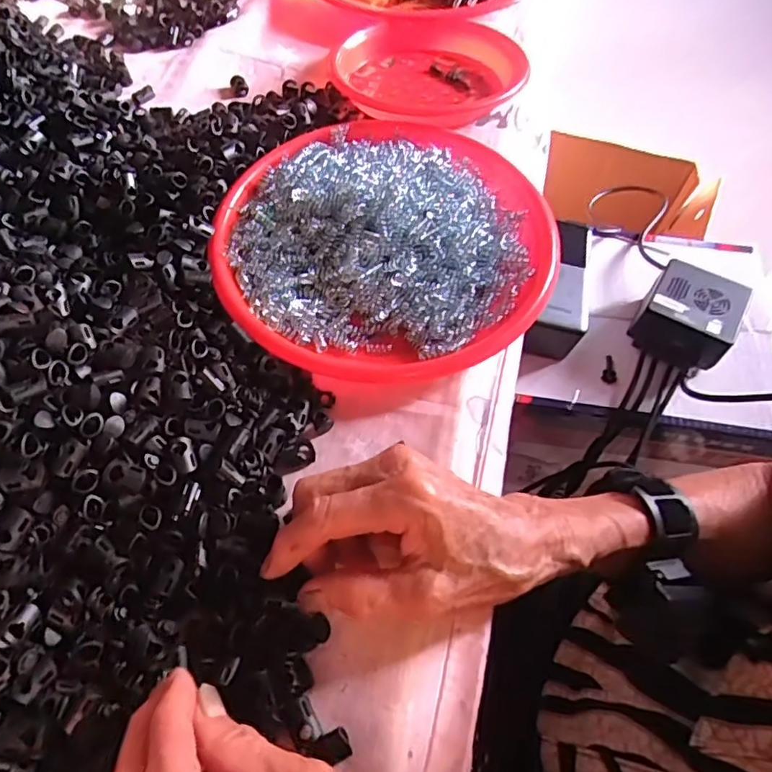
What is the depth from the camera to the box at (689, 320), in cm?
52.3
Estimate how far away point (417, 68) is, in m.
0.48
